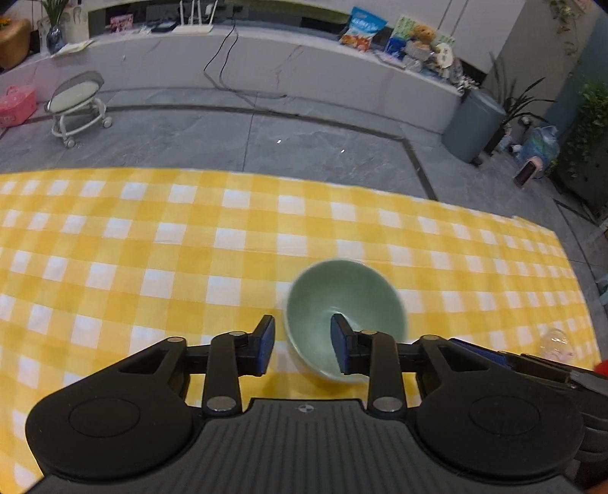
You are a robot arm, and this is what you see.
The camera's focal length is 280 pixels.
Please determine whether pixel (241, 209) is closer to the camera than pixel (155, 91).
yes
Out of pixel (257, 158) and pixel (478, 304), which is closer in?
pixel (478, 304)
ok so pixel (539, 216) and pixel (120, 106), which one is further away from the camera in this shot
pixel (539, 216)
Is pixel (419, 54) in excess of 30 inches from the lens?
yes
